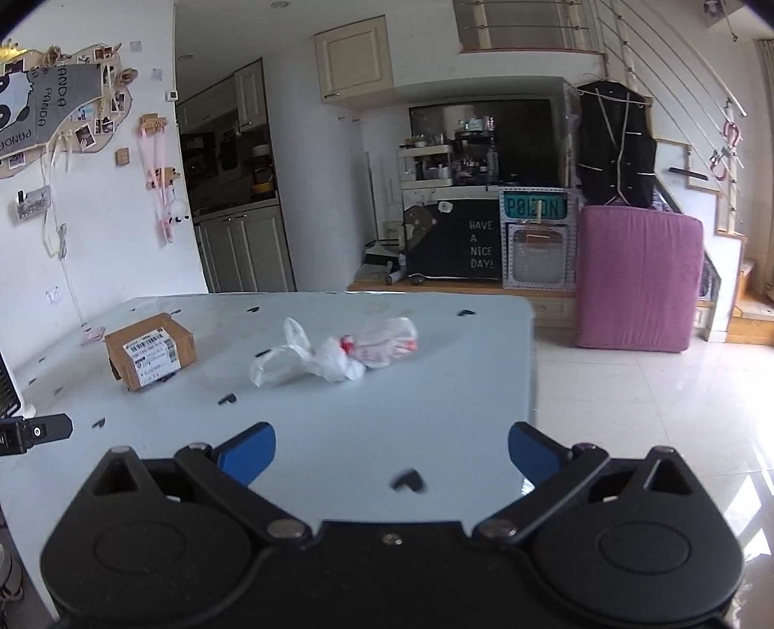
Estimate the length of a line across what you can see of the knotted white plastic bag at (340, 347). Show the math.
Physical span ~ 17.5 cm
Edge pixels: (268, 352), (416, 343)
Apparent span = sqrt((416 - 268)**2 + (352 - 343)**2) = 148 px
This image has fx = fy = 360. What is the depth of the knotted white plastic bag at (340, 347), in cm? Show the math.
Distance from the camera = focal length * physical span / apparent span = 360 * 17.5 / 148 = 42.6 cm
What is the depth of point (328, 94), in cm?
183.2
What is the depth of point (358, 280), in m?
2.486
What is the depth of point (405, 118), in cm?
219.9
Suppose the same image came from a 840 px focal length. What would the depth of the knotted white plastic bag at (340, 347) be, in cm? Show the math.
Distance from the camera = focal length * physical span / apparent span = 840 * 17.5 / 148 = 99.3 cm
